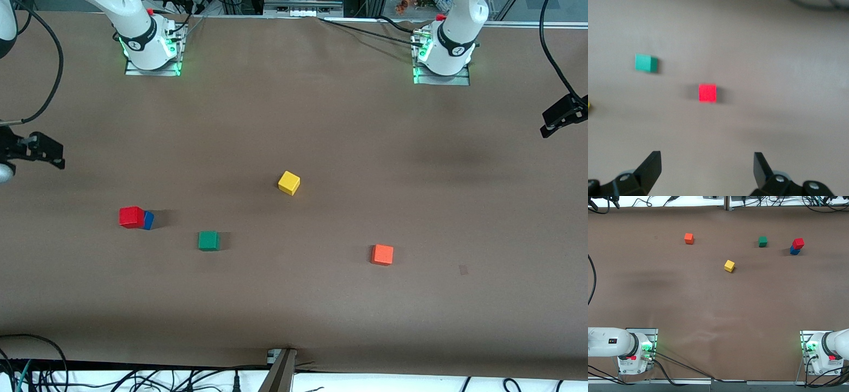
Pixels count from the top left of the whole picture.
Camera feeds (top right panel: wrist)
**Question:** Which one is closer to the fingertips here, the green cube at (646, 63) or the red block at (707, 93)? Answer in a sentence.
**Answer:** Closer one's the red block.

